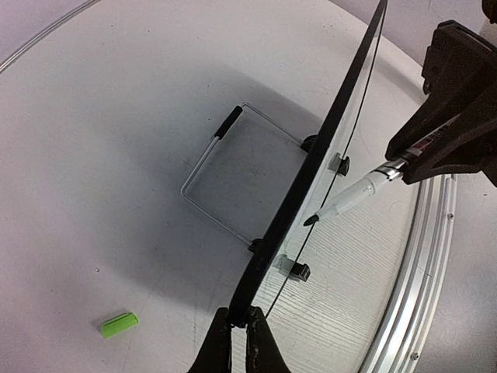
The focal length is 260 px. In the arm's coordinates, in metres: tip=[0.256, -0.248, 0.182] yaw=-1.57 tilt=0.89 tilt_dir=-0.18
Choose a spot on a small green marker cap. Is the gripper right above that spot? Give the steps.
Small green marker cap: pixel (121, 322)
Where the gripper would land: (205, 301)
Offset right in the picture ≈ -0.088 m
Offset up in the picture ≈ -0.030 m
Picture right, in the arm's axes = (cos(yaw), sin(yaw)) = (cos(-1.57), sin(-1.57)) = (0.001, -1.000)
Picture up, in the arm's axes = (-sin(yaw), cos(yaw)) = (1.000, 0.001)
Move = offset right × picture right + offset up × picture up = -0.088 × (0.001, -1.000) + (-0.030) × (1.000, 0.001) = (-0.030, 0.088) m
New position = tip + move = (0.256, -0.248) + (-0.030, 0.088) = (0.226, -0.160) m
Length of the move = √((-0.030)² + 0.088²) = 0.093 m
Lined up (within 0.02 m)? 0.093 ≥ 0.02, so no
